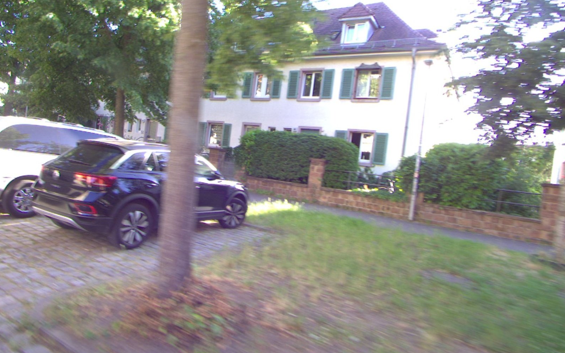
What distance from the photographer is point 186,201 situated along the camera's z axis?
280 centimetres

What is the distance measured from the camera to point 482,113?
6.65m

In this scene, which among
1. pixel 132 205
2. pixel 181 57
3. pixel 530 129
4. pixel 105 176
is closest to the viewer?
pixel 181 57

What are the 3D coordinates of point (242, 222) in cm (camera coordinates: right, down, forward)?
(-85, 95, 744)

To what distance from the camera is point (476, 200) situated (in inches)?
406

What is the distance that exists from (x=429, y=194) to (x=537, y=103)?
20.6ft

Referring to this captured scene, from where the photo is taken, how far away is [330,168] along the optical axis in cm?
1257

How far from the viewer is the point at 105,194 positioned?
15.2 ft

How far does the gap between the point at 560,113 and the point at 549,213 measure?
4.82 m

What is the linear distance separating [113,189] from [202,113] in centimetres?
259

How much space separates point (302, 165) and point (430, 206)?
455 cm

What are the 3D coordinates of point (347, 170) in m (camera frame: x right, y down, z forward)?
(2.30, -0.22, 12.43)

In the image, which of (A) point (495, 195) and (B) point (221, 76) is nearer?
(B) point (221, 76)

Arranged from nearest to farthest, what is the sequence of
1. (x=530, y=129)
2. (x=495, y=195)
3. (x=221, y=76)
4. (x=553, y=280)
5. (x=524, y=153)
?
(x=221, y=76) → (x=553, y=280) → (x=530, y=129) → (x=495, y=195) → (x=524, y=153)

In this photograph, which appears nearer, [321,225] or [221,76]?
[221,76]

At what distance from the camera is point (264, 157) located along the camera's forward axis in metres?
13.7

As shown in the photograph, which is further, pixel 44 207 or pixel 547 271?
pixel 547 271

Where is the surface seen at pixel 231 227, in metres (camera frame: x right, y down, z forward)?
(-1.08, 1.04, 7.31)

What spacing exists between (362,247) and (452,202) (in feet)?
18.6

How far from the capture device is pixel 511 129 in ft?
21.5

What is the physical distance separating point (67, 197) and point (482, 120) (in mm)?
7143

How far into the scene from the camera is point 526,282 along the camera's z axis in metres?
5.27

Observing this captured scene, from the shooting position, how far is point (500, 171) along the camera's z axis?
10.2m
